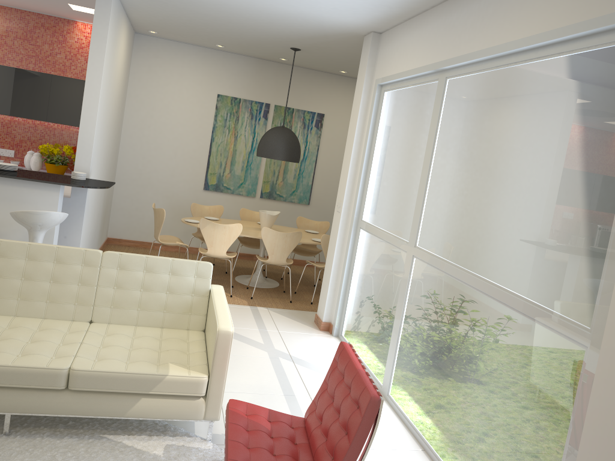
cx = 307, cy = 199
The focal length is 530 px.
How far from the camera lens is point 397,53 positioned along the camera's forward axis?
4.95m

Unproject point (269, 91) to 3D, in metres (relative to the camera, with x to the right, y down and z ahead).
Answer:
(-0.60, -1.70, 8.39)

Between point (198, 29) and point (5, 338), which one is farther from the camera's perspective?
point (198, 29)

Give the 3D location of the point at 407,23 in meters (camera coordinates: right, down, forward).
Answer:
(0.91, -1.59, 4.82)

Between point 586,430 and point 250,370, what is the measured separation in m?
2.75

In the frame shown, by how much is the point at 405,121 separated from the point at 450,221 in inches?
51.7

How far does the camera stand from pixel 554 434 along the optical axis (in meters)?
2.51

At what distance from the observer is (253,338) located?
5.16 m

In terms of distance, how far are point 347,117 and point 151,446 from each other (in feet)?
21.2

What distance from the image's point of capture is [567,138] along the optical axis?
2.70m

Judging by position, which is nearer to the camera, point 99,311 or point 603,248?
point 603,248

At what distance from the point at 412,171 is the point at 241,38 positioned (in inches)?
143

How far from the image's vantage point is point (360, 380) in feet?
8.48

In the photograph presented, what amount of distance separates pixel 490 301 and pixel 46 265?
293cm

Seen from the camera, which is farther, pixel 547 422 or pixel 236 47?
pixel 236 47

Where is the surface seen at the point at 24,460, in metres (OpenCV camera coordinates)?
(-1.49, 1.38, 2.80)

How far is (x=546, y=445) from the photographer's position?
2.55m

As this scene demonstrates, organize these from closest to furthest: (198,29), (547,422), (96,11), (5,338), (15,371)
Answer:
(547,422) < (15,371) < (5,338) < (96,11) < (198,29)

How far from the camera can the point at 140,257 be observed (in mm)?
3832

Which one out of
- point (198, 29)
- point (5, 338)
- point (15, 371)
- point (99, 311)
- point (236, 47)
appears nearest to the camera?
point (15, 371)

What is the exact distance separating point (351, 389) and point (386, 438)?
1296 mm

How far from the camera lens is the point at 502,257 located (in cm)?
309

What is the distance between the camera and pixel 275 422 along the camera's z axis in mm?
2944
